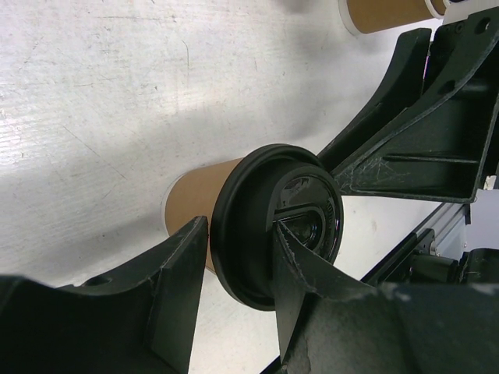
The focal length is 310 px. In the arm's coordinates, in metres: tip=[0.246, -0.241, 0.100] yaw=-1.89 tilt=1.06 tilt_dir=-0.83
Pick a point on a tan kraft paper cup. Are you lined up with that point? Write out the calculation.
Tan kraft paper cup: at (192, 196)
Going straight down, the gripper lands at: (237, 225)
Error right in the picture ~ 0.000 m
Error up in the picture ~ 0.013 m
Picture right, in the arm's axes = (cos(yaw), sin(yaw)) = (cos(-1.89), sin(-1.89)) = (-0.314, -0.949)
Picture up, in the arm's axes = (-sin(yaw), cos(yaw)) = (0.949, -0.314)
Move = error right * picture right + error up * picture up = 0.000 * (-0.314, -0.949) + 0.013 * (0.949, -0.314) = (0.012, -0.004) m
Target = tip + move = (0.246, -0.241) + (0.012, -0.004) = (0.258, -0.245) m
Distance to move = sqrt(0.012**2 + (-0.004)**2) = 0.013 m
Lined up (within 0.02 m)? 0.013 < 0.02, so yes
